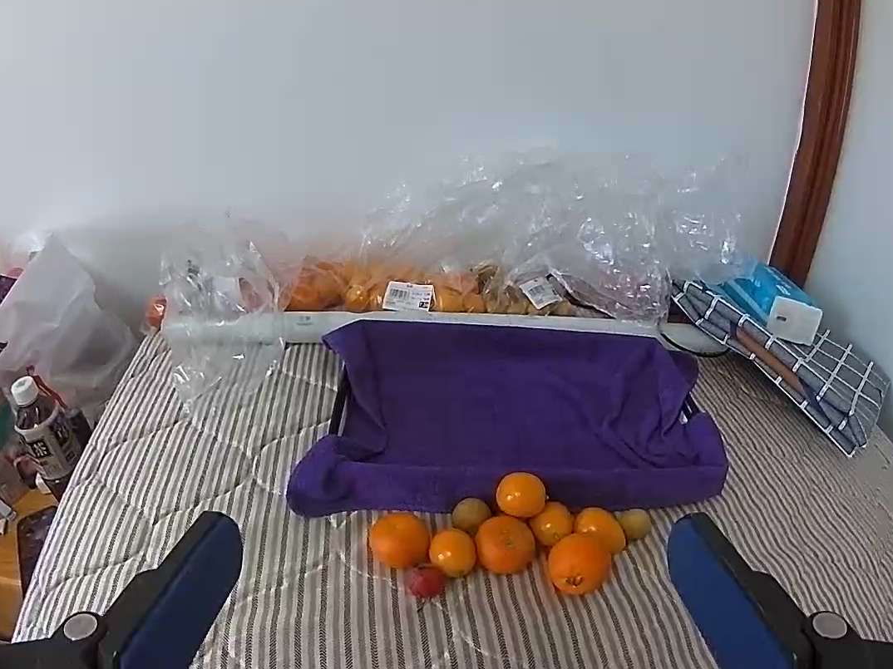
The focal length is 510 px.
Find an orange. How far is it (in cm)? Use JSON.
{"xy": [504, 541], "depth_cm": 32.2}
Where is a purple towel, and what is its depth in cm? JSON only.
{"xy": [448, 410], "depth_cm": 46.5}
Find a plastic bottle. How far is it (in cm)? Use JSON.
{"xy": [41, 425], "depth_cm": 39.4}
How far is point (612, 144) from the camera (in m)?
0.63
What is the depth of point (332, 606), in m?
0.30
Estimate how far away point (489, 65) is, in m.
0.55
